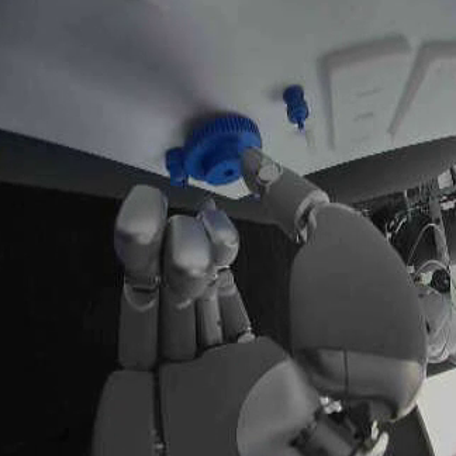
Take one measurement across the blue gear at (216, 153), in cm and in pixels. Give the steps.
Actual span ~ 5.5 cm
Edges: (198, 179), (243, 116)
Span in the image = sqrt((243 - 198)**2 + (179 - 116)**2) = 77 px
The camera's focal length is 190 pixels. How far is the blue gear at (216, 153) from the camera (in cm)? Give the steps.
Distance from the camera = focal length * actual span / span in the image = 190 * 5.5 / 77 = 13.6 cm
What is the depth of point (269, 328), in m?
1.33
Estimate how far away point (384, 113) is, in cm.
12.5
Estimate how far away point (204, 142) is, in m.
0.12
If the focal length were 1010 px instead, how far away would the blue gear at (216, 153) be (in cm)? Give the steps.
Distance from the camera = focal length * actual span / span in the image = 1010 * 5.5 / 77 = 72.1 cm
